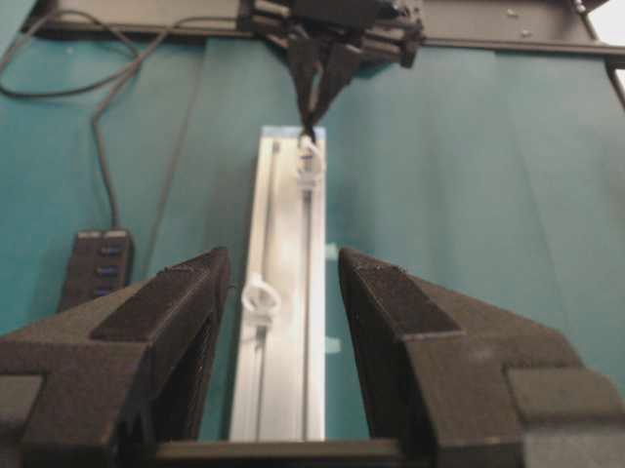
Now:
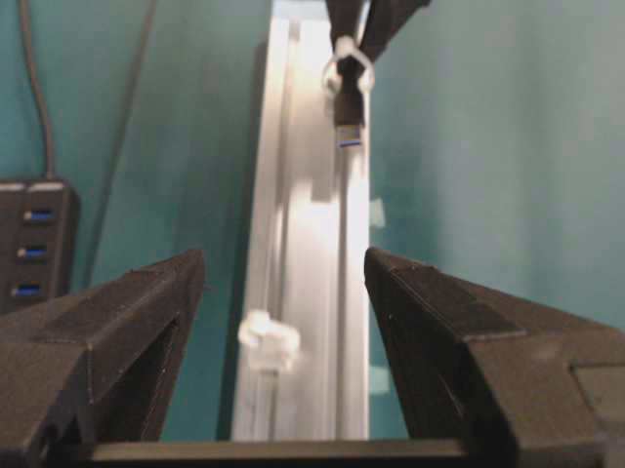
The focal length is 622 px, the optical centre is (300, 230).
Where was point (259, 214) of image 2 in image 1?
[254, 248]
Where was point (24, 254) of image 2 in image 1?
[101, 271]
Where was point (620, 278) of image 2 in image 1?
[493, 285]
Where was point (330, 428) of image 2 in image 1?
[300, 365]
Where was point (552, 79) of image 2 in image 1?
[447, 173]
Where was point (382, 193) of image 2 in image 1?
[335, 239]
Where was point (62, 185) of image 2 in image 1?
[125, 233]
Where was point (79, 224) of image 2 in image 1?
[134, 260]
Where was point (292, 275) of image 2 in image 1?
[275, 282]
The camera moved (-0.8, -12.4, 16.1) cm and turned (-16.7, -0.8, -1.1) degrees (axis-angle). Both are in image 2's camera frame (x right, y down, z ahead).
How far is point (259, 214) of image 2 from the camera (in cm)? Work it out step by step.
Same point in image 1: (254, 248)
Lens distortion: small
With the camera's turn undone = (254, 248) rotated by (16.7, 0.8, 1.1) degrees = (263, 62)
Parallax in y = 62 − 214 = -152 px
Pixels from centre = 62 − 230 = -168 px
Depth = (focal length × move down − pixels from centre × move ahead) / parallax = (622 × (-12.4) − (-168) × 16.1) / (-152) = (-7712.8 − (-2704.8)) / (-152) = -5008 / (-152) = 32.9 cm
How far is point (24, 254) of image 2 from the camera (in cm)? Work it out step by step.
Same point in image 1: (101, 271)
Lens distortion: small
With the camera's turn undone = (101, 271) rotated by (16.7, 0.8, 1.1) degrees = (107, 84)
Parallax in y = 84 − 254 = -170 px
Pixels from centre = 84 − 230 = -146 px
Depth = (focal length × move down − pixels from centre × move ahead) / parallax = (622 × (-12.4) − (-146) × 16.1) / (-170) = (-7712.8 − (-2350.6)) / (-170) = -5362.2 / (-170) = 31.5 cm
